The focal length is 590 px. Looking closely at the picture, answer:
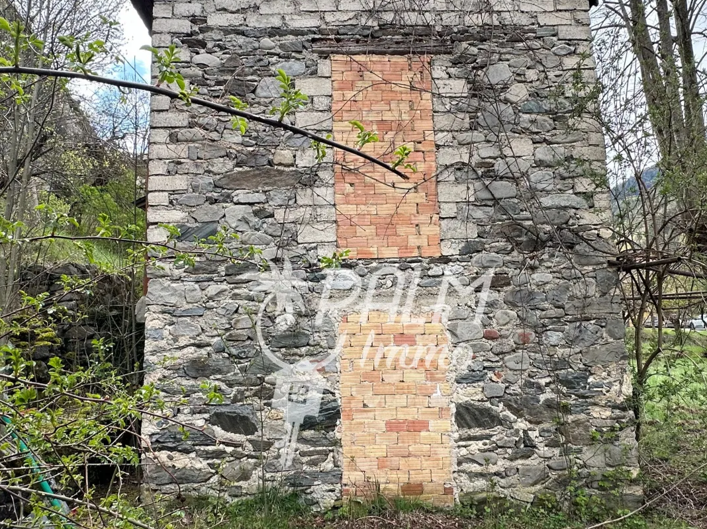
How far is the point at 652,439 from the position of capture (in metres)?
7.14

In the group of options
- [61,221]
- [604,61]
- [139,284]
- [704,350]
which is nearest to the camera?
[61,221]

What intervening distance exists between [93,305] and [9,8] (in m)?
3.76

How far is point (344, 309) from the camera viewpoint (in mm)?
5276

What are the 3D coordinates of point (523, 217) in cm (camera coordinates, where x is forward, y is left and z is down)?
(535, -156, -44)

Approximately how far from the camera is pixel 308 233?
210 inches

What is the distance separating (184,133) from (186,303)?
1549 mm

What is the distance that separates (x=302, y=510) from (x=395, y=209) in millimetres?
2745

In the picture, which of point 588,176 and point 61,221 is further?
point 588,176

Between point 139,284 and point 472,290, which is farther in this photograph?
point 139,284

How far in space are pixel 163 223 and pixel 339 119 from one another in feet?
6.15

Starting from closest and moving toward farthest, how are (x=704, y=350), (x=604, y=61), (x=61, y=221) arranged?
(x=61, y=221), (x=704, y=350), (x=604, y=61)

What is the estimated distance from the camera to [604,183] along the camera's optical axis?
5282 millimetres

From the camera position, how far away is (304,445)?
519 centimetres

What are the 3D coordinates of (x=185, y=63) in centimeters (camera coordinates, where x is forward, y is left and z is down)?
(538, 155, -187)

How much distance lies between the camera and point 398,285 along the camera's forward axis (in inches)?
208

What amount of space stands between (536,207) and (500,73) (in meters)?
1.34

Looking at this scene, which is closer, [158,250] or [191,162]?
[158,250]

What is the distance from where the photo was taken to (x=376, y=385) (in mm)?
5217

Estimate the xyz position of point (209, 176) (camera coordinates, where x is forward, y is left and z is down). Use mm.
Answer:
(5379, 1314, -819)

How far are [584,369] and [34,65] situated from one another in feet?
18.5

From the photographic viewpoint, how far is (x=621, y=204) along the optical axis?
532 cm

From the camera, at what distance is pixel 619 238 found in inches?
208
